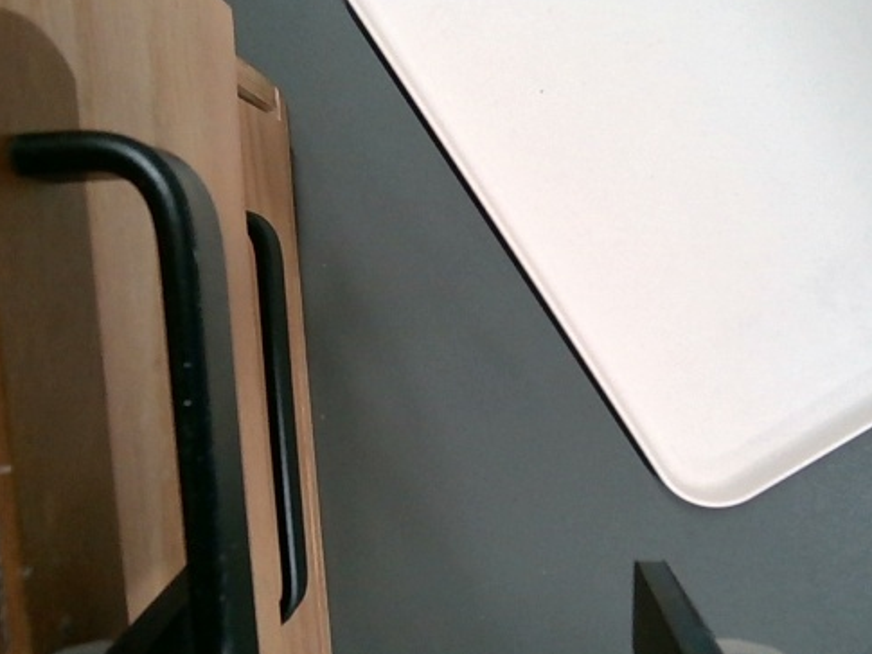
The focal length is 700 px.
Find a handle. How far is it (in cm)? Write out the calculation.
Pixel: (266, 245)
Opposite edges: (263, 219), (296, 605)
Size in the image = sqrt((296 - 263)**2 + (605 - 219)**2) = 387 px
True size ~ 15.1 cm
Depth = focal length * true size / size in the image = 700 * 15.1 / 387 = 27.3 cm
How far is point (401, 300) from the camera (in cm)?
39.0
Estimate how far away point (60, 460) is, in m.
0.134
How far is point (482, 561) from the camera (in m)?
0.401
